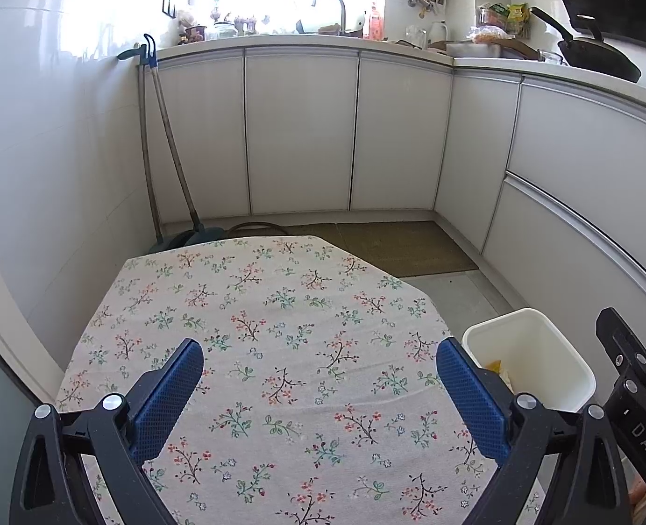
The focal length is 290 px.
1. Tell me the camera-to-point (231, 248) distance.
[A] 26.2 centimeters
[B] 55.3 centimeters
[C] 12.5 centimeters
B
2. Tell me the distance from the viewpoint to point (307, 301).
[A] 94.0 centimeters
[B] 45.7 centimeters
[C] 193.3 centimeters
B
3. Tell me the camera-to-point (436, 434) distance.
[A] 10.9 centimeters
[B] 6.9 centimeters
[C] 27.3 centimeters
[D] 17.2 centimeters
C
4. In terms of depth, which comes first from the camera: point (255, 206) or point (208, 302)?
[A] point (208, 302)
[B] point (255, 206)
A
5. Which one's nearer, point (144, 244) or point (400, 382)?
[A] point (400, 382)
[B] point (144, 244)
A
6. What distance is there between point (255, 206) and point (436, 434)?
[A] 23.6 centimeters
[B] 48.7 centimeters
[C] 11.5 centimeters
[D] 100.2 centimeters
D
